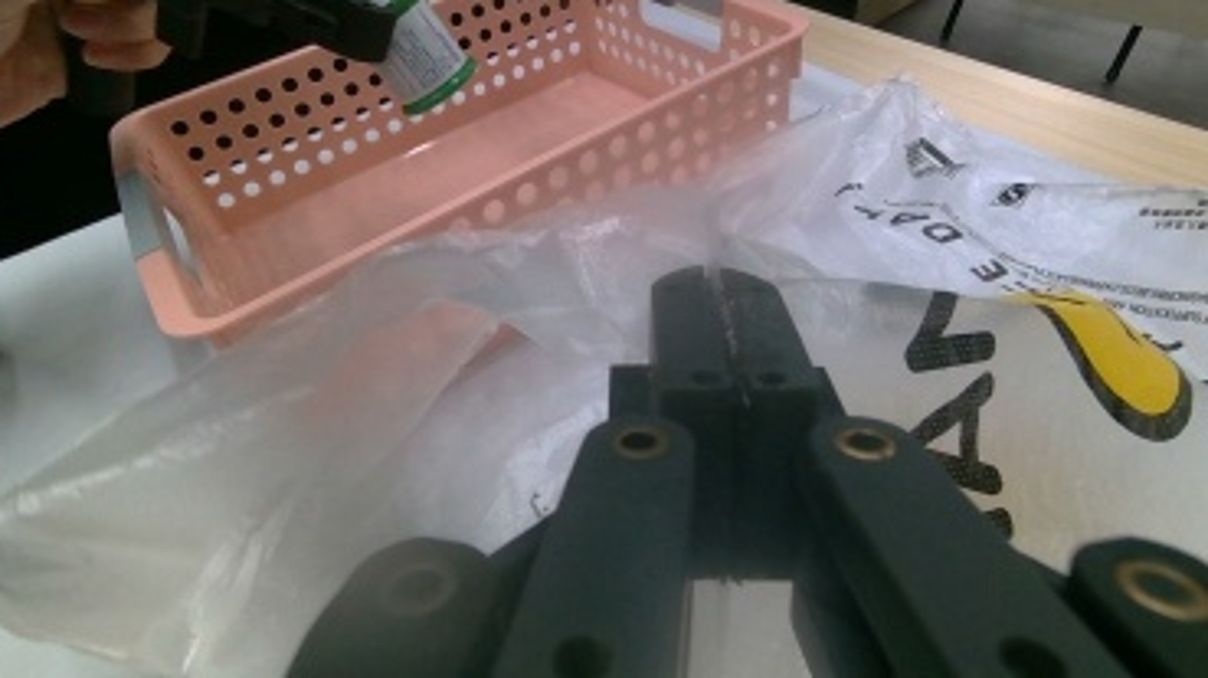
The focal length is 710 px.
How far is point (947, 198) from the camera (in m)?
0.32
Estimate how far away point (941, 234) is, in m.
0.30
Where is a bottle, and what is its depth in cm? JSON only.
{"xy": [427, 67], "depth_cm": 29.0}
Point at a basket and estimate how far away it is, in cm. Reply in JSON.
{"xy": [279, 175], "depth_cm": 41.7}
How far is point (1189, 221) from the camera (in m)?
0.25
